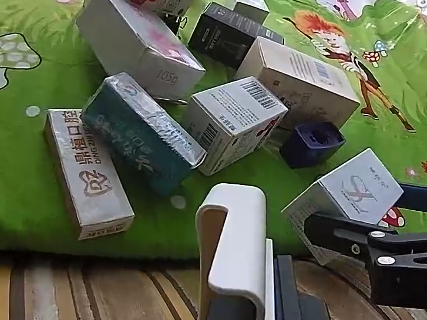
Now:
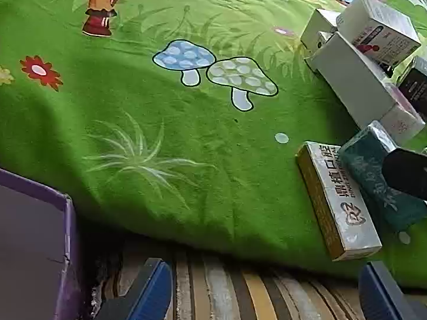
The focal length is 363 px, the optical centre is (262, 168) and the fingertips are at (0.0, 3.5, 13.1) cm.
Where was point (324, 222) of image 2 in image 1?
[65, 197]
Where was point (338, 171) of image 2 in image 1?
[83, 137]
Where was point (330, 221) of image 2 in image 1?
[68, 195]
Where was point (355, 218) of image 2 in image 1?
[97, 187]
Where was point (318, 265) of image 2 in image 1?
[72, 247]
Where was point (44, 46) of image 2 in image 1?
out of view
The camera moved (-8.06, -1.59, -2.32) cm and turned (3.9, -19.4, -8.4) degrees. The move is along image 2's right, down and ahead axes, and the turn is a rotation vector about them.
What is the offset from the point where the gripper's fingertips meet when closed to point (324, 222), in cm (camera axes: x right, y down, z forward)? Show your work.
Match in image 1: (65, 197)
Lens distortion: too large to triangulate
Depth by eye ≈ 21.6 cm
Right of the camera = (x − centre x) × depth ÷ focal length = (324 − 262) × 21.6 ÷ 363 = 3.7 cm
Down from the camera = (y − centre y) × depth ÷ focal length = (222 − 168) × 21.6 ÷ 363 = 3.2 cm
Offset = (right, down, depth) − fingertips = (3.7, 3.2, 21.6) − (0.0, 3.5, 13.1) = (3.7, -0.3, 8.5) cm
Between the fingers? no
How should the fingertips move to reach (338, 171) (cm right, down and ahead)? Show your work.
Match in image 1: (83, 137)
Lens distortion: too large to triangulate
Depth by eye ≈ 23.5 cm
Right of the camera = (x − centre x) × depth ÷ focal length = (338 − 262) × 23.5 ÷ 363 = 4.9 cm
Down from the camera = (y − centre y) × depth ÷ focal length = (171 − 168) × 23.5 ÷ 363 = 0.2 cm
Offset = (right, down, depth) − fingertips = (4.9, 0.2, 23.5) − (0.0, 3.5, 13.1) = (4.9, -3.3, 10.4) cm
Between the fingers? no
